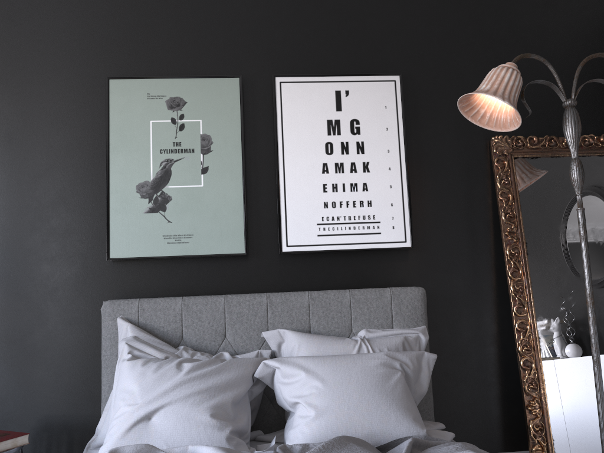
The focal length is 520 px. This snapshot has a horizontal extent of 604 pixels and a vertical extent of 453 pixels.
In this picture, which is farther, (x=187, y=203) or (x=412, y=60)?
(x=412, y=60)

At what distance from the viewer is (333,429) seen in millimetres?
2166

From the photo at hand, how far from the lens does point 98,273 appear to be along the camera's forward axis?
297 centimetres

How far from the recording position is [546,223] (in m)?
3.12

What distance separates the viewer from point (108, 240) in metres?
2.94

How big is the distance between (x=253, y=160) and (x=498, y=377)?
1921mm

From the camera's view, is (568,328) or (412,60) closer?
(568,328)

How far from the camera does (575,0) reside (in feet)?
11.1

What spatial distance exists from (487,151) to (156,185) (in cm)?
200

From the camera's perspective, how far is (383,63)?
3239 millimetres

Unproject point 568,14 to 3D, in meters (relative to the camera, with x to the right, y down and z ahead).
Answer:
(1.72, -1.43, 3.37)

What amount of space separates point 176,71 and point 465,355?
94.9 inches

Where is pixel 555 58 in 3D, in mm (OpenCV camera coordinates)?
(1610, -1137, 3324)

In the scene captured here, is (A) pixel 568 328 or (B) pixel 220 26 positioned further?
(B) pixel 220 26

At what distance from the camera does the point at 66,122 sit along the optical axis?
306 cm

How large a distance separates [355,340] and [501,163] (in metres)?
1.43

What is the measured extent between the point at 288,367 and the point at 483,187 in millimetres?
1671

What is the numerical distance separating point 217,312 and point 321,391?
0.83 metres

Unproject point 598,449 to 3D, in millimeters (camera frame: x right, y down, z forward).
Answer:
(1629, 1166, 2875)

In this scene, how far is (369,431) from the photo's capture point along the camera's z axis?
2.17 metres

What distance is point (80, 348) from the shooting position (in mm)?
2920
